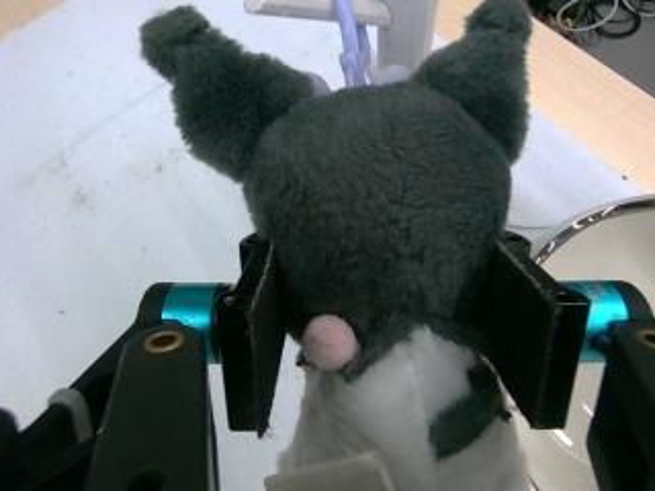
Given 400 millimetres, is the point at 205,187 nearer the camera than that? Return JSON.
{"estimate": true}

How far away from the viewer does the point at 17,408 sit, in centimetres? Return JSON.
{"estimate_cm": 24.3}

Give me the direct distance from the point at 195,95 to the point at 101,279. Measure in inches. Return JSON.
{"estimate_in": 8.6}

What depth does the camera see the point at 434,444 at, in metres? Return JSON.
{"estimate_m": 0.075}

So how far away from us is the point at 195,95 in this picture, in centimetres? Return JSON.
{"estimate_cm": 8.5}

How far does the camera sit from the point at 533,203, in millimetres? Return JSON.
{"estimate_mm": 259}

